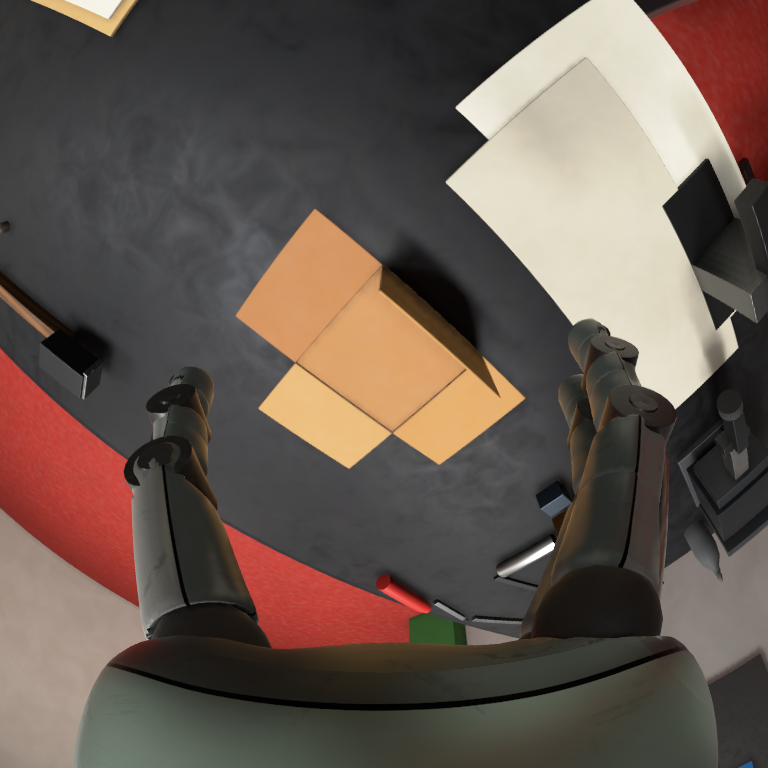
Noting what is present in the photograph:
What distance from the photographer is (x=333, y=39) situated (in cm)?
26.4

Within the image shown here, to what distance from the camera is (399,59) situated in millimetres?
278

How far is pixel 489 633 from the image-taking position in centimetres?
220.9

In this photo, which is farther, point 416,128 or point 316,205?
point 316,205

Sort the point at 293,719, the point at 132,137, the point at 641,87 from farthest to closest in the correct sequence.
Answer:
the point at 132,137 > the point at 641,87 > the point at 293,719

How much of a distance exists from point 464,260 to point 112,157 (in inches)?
18.59

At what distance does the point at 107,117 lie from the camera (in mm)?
285

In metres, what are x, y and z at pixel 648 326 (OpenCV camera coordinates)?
(0.368, -0.080, 0.416)

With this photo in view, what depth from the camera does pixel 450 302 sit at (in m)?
0.425

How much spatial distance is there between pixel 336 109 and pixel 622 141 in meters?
0.325

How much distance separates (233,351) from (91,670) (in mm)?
4857

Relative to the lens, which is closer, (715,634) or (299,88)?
(299,88)

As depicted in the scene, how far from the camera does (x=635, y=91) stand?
260 millimetres

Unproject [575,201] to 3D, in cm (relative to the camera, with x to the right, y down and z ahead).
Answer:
(21.7, -20.6, 34.1)

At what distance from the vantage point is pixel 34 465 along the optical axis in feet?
6.439

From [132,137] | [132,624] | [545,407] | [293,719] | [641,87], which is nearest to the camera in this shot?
[293,719]

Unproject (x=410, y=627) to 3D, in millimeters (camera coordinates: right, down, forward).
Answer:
(225, 2069, 2645)

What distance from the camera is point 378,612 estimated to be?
2.669 metres

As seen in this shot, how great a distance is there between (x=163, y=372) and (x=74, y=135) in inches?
15.21

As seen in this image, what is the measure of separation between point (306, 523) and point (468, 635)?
2502mm

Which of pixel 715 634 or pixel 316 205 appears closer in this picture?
pixel 316 205

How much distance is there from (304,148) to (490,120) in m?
0.201

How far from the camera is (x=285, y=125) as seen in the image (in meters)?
0.318
